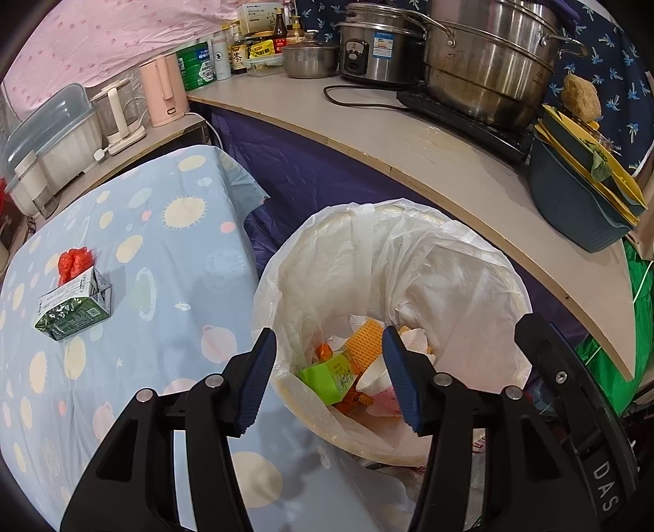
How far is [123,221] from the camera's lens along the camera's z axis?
28.0cm

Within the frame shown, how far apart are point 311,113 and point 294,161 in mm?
170

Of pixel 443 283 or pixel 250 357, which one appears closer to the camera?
pixel 250 357

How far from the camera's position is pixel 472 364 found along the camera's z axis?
246 mm

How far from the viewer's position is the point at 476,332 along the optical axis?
252 mm

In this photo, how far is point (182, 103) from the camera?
1.941 feet

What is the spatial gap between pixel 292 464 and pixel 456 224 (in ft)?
0.897

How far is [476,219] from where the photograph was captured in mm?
250

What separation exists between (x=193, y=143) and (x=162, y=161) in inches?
11.33

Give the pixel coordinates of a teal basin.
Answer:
(572, 209)

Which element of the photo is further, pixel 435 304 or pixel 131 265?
pixel 435 304

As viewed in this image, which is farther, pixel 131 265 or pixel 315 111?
pixel 315 111

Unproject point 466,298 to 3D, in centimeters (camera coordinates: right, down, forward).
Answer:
(16.5, 4.0, 26.5)

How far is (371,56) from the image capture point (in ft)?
1.536

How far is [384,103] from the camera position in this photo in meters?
0.464

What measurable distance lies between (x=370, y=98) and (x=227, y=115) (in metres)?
0.453

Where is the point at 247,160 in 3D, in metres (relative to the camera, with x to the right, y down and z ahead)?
(-0.255, -0.333, 0.720)

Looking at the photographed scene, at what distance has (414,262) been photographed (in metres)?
0.299

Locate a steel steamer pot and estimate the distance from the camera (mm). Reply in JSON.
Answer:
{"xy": [487, 78], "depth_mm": 268}
